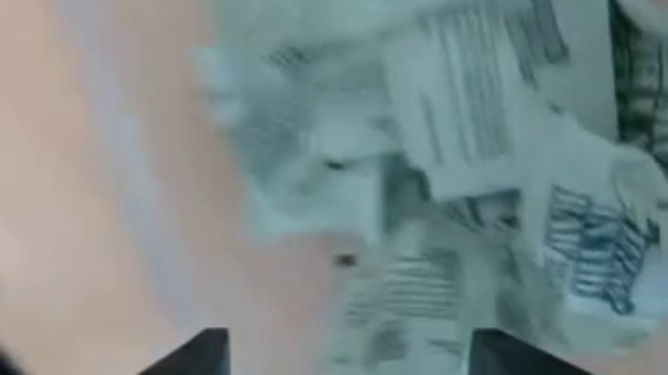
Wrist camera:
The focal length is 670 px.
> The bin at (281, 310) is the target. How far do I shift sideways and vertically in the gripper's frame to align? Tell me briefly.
Move 0.011 metres left and 0.026 metres down.
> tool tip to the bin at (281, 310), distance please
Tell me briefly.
It's 0.075 metres.
